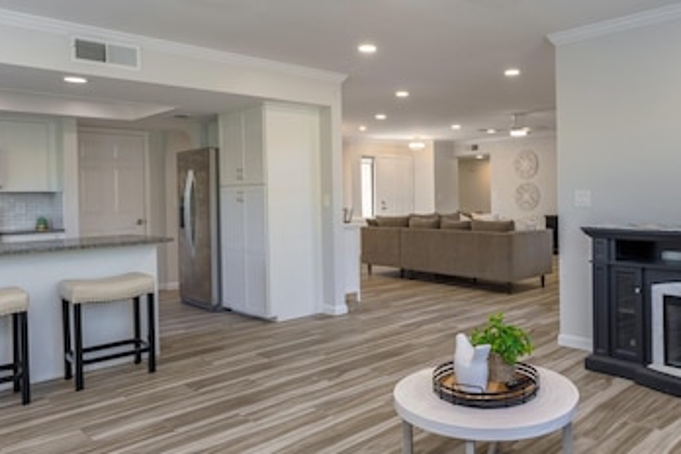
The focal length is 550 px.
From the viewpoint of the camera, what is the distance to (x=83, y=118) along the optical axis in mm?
6517

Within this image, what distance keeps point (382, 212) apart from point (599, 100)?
326 inches

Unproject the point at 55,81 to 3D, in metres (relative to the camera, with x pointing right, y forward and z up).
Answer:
(-2.12, 4.62, 1.14)

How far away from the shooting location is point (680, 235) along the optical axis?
301 cm

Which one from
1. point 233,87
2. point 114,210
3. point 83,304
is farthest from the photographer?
point 114,210

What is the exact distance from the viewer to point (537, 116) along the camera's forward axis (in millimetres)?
8444

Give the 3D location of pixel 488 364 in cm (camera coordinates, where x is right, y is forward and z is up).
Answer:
(65, 230, -59)

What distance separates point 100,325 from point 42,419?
105 centimetres

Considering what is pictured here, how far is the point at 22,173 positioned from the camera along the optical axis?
6624mm

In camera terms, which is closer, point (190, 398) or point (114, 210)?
point (190, 398)

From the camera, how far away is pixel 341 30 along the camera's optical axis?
4.11 m

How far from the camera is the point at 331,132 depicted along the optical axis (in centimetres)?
570

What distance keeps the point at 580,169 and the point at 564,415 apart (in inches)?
98.7

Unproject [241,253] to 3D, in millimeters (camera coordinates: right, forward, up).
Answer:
(-966, 6029, -261)

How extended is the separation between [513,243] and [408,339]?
91.2 inches

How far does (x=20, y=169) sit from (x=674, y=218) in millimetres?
6522

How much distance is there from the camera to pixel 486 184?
42.1 ft

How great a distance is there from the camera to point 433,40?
4.28 meters

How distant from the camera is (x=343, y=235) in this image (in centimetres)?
607

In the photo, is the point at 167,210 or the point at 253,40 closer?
the point at 253,40

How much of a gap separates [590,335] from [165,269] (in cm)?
576

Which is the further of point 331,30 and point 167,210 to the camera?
point 167,210

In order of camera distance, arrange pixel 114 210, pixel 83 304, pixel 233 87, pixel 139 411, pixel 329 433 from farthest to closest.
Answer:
pixel 114 210 > pixel 233 87 > pixel 83 304 > pixel 139 411 > pixel 329 433
